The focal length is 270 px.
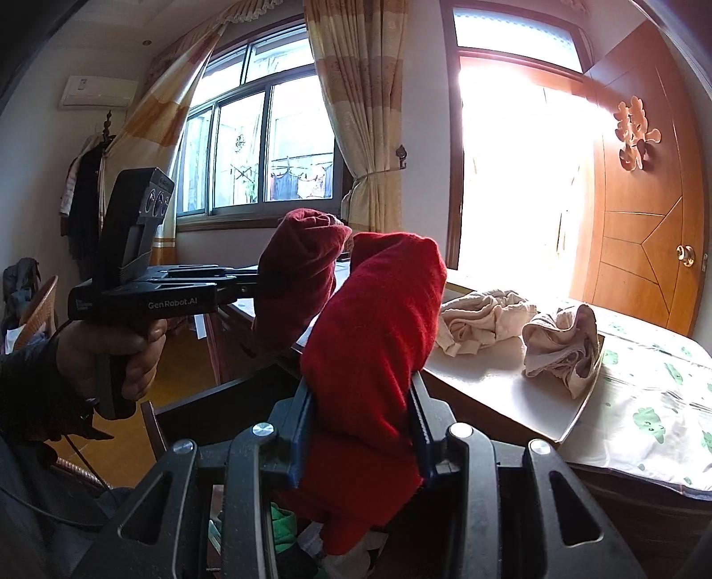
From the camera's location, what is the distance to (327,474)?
0.081 m

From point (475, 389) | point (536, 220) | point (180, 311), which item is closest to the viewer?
point (180, 311)

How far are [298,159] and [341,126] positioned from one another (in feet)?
1.421

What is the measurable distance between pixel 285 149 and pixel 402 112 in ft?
2.507

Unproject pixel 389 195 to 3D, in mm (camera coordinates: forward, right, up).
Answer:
(1236, 146, 533)

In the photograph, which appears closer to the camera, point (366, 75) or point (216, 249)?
point (366, 75)

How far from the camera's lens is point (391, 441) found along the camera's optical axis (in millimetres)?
83

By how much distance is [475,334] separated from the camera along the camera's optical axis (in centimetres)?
27.9

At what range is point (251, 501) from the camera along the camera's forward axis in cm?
4.6

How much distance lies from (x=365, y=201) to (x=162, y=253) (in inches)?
56.91

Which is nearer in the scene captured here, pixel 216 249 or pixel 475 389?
pixel 475 389

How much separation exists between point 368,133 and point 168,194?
1232 millimetres

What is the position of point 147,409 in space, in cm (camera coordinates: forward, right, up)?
(24.0, -25.5, -12.4)

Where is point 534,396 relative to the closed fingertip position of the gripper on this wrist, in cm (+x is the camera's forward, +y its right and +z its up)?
(6.7, 15.3, -4.2)

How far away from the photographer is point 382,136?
1124 millimetres

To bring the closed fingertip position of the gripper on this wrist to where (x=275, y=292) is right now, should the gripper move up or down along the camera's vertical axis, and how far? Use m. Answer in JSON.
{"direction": "up", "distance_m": 0.047}

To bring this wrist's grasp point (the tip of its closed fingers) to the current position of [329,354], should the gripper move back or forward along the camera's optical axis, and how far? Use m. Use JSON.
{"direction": "back", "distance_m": 0.035}

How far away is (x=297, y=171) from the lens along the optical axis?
1492 millimetres

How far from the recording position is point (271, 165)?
5.055ft

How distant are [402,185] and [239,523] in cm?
139.4

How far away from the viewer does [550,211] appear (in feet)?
7.063

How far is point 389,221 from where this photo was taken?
1270 mm

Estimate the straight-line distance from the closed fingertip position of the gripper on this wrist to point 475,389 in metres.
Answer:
0.135

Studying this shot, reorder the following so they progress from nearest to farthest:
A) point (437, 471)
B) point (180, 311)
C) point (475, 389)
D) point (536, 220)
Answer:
point (437, 471), point (180, 311), point (475, 389), point (536, 220)

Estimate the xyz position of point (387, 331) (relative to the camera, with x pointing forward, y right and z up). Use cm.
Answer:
(9.4, 1.0, -0.9)

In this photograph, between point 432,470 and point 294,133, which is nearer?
point 432,470

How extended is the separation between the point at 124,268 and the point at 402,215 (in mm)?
1307
